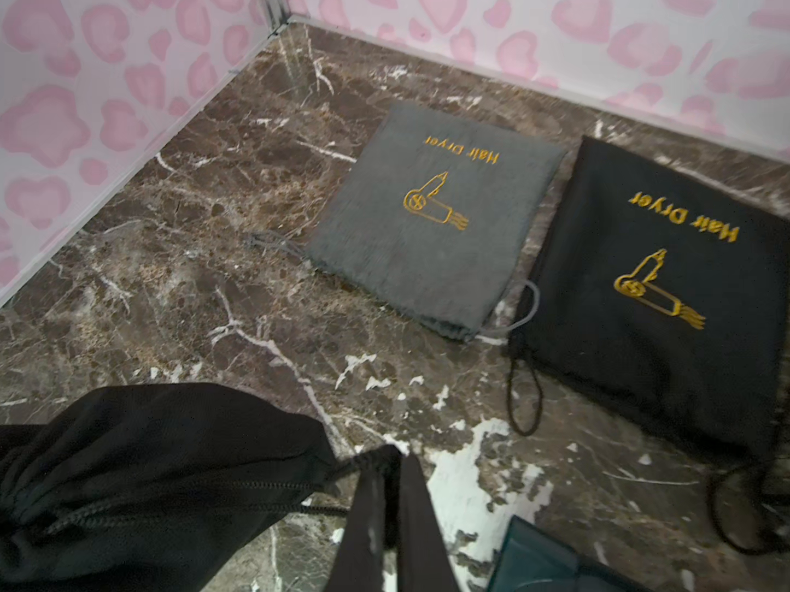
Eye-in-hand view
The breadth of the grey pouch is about 197 millimetres.
